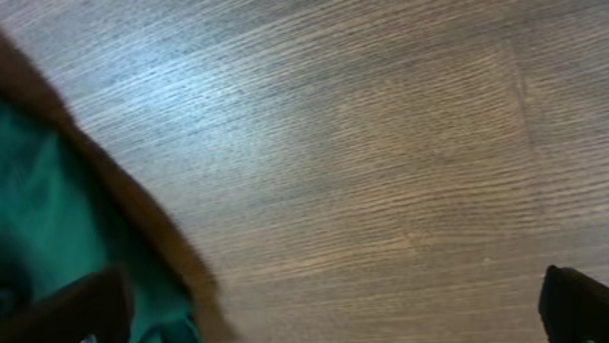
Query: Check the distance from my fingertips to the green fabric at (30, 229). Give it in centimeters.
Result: 30 cm.
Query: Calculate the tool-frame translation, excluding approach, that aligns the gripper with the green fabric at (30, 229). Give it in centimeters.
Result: 22 cm left, then 12 cm down.
